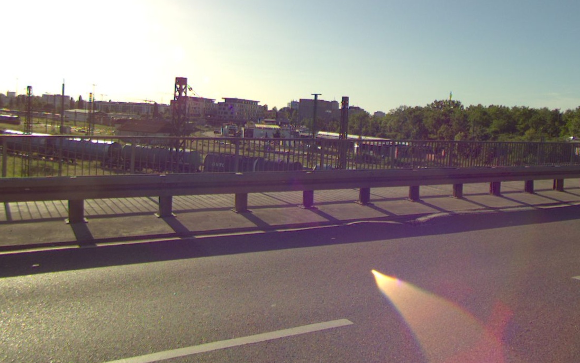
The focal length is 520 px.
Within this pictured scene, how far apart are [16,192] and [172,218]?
3767 mm

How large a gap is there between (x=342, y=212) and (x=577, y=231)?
3535 millimetres

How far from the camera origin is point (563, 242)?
752 cm

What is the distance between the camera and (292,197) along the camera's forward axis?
9757mm

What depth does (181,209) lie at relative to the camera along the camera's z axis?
8346 millimetres

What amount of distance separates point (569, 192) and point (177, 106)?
47.5 ft

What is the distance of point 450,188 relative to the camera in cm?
1162

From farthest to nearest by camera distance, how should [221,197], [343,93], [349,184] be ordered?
[343,93] > [349,184] > [221,197]

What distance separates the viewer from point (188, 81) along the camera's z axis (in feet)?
70.9

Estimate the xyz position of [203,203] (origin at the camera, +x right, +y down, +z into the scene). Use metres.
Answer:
(-1.47, 0.35, 8.75)

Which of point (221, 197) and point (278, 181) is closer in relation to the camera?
point (278, 181)

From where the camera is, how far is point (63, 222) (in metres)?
7.20

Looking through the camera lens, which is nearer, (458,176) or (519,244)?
(519,244)

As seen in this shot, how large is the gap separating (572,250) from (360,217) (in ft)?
9.97

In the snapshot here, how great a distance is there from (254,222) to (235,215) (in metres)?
0.39

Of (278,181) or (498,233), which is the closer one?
(498,233)

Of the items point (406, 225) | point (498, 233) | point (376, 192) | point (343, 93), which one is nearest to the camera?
point (498, 233)

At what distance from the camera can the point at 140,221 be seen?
24.7 ft

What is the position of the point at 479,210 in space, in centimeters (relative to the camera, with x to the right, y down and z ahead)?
(357, 50, 1019)

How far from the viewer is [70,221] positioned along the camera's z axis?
23.3 feet

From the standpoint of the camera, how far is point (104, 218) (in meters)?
7.45

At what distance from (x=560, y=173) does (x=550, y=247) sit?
10572 millimetres

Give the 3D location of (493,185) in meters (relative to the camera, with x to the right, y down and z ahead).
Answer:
(4.65, 0.07, 12.37)
